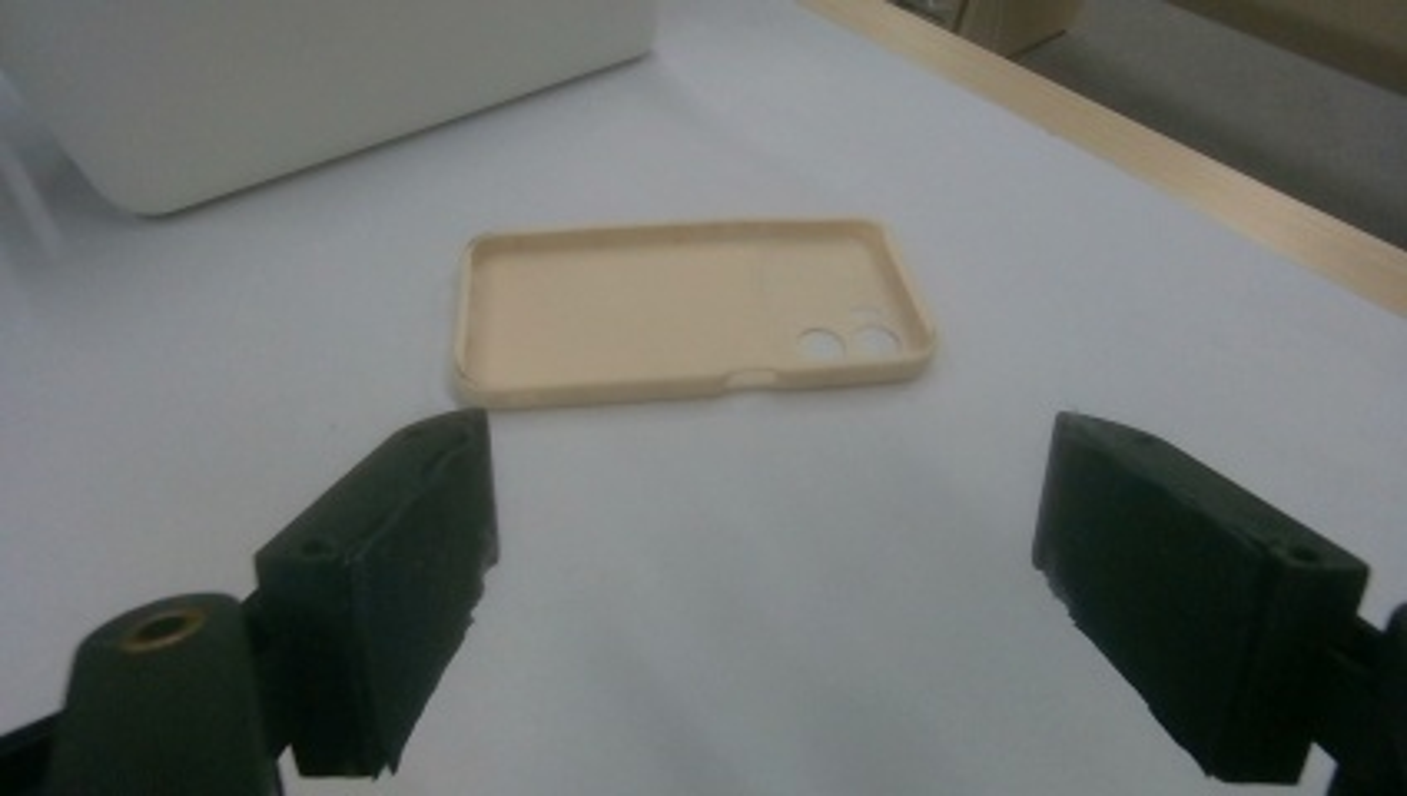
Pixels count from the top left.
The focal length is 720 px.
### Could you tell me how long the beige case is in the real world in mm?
170 mm

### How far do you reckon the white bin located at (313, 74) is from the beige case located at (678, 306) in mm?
172 mm

